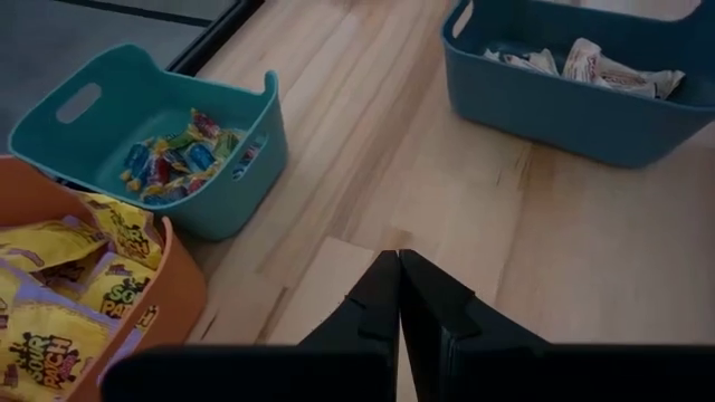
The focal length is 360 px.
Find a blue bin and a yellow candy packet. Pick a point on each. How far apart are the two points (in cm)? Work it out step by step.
Blue bin: at (78, 150), depth ≈ 33.4 cm
Yellow candy packet: at (125, 222), depth ≈ 24.2 cm
Offset in the image plane ≈ 12.2 cm
Depth offset = 33.4 - 24.2 = 9.2 cm
Total distance = √(offset in the image plane² + depth offset²) = √(12.2² + 9.2²) = 15.3 cm
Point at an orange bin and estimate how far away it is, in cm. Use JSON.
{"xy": [36, 200], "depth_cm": 29.7}
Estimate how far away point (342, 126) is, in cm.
35.7
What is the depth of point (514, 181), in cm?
30.0
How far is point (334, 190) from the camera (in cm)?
31.8
